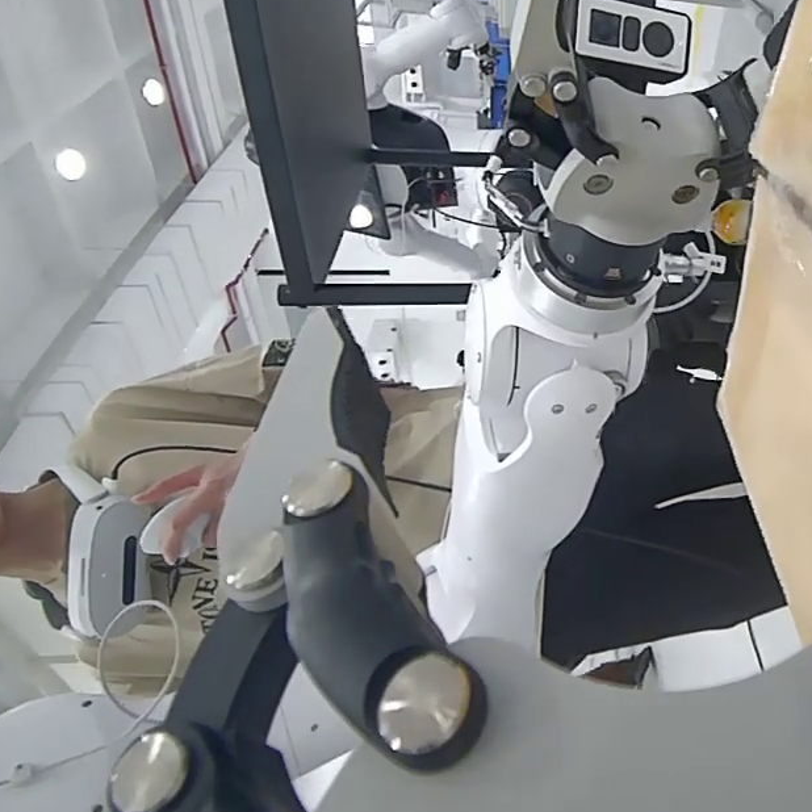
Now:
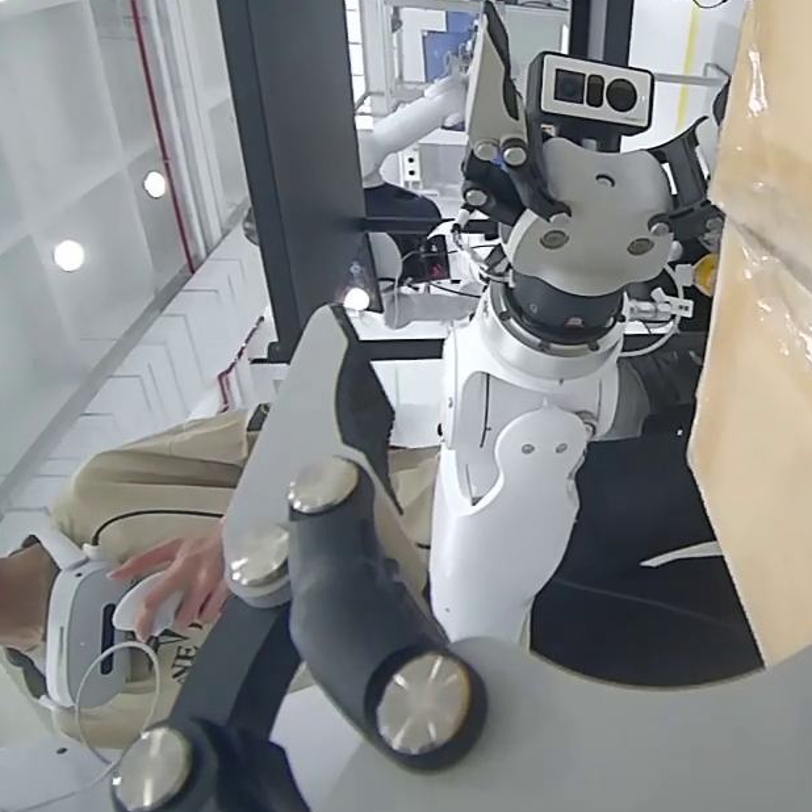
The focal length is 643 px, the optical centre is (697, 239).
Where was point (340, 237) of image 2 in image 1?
[347, 166]
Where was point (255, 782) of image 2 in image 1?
on the gripper
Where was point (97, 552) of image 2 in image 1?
[117, 486]
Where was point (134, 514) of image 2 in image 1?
[152, 449]
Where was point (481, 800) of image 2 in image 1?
on the gripper
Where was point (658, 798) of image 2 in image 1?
on the gripper
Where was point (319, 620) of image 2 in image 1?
on the gripper
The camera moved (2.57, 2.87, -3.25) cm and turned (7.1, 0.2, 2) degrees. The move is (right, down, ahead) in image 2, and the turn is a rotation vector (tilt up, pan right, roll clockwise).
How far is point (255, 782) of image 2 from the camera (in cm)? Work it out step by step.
In image 1: it moves with the camera, so can't triangulate
Depth by eye: about 6.3 cm
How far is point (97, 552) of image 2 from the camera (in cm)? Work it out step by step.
In image 1: (117, 486)
Lens distortion: too large to triangulate
Depth by eye: about 64.4 cm
